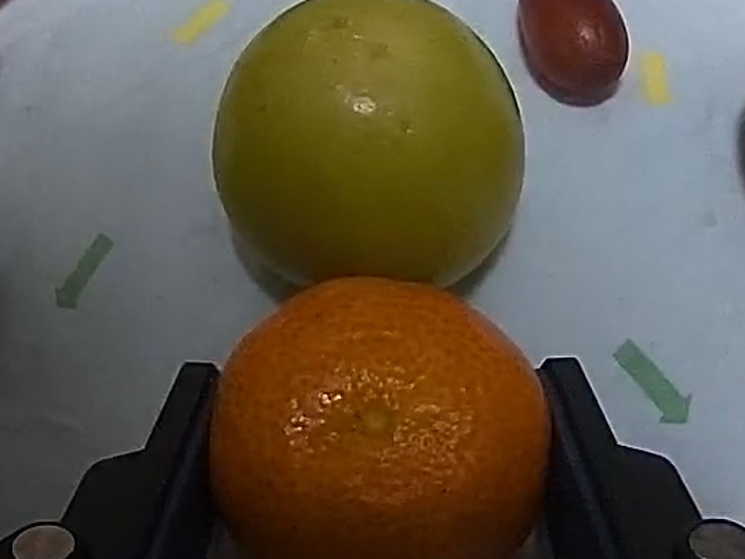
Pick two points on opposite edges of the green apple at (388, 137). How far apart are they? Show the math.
Actual span ≈ 4.5 cm
Endpoints: (213, 136), (523, 139)
Span in pixels = √((523 - 213)² + (139 - 136)²) = 310 px
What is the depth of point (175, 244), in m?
0.15
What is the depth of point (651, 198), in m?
0.14
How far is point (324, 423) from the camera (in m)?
0.09
